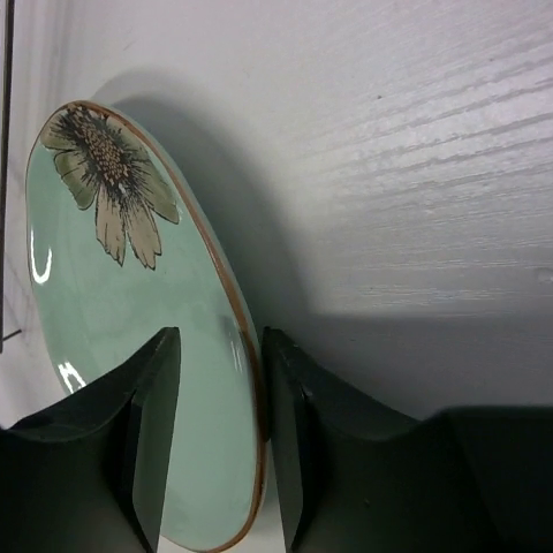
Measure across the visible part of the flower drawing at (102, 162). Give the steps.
True size ≈ 6.4 cm
Edge pixels: (67, 106), (160, 255)
Apparent size = √((160 - 67)² + (255 - 106)²) = 176 px
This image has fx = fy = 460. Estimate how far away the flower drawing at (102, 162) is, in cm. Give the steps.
Distance from the camera = focal length × true size / apparent size = 460 × 6.4 / 176 = 16.7 cm
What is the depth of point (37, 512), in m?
0.051
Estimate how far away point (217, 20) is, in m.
0.131
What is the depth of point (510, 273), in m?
0.087
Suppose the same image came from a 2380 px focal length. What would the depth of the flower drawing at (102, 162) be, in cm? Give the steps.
Distance from the camera = focal length × true size / apparent size = 2380 × 6.4 / 176 = 86.5 cm
